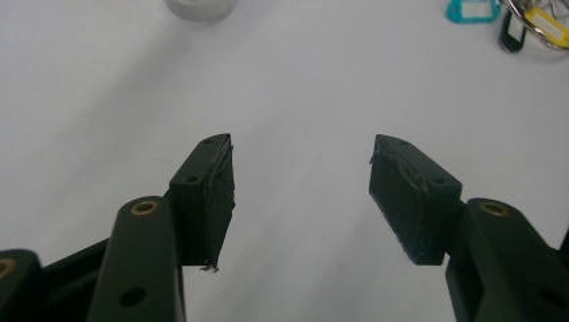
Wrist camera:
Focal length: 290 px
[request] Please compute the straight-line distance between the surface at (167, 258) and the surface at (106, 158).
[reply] ~16 cm
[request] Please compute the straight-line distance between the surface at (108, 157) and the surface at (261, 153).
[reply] ~10 cm
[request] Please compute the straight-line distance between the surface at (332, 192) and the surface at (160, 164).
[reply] ~11 cm
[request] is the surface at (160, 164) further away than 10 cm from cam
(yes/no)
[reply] Yes
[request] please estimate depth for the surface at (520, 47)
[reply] ~24 cm
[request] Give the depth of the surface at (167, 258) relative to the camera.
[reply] ~6 cm
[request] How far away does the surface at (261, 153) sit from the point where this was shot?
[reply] ~20 cm
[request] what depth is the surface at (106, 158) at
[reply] ~19 cm
